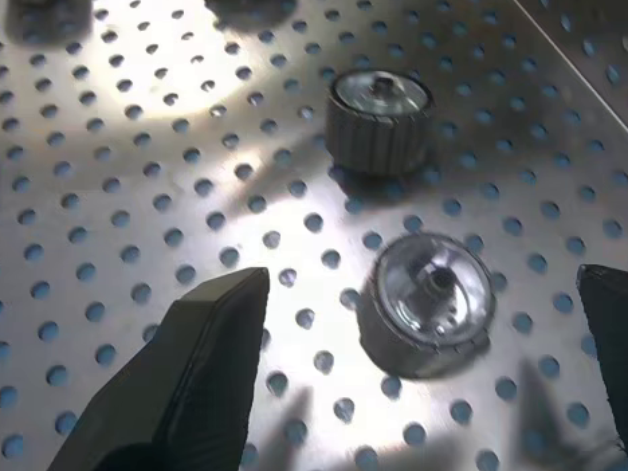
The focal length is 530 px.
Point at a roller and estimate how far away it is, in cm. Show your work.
Position in the image: (426, 302)
Edges: (411, 379), (441, 234)
Apparent span = √((441 - 411)² + (379 - 234)²) = 148 px
Real span ≈ 4.2 cm
Distance from the camera = focal length · real span / apparent span = 530 · 4.2 / 148 = 15.0 cm
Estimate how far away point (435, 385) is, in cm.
14.9
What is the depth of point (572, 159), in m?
0.18
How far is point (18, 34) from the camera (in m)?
0.22
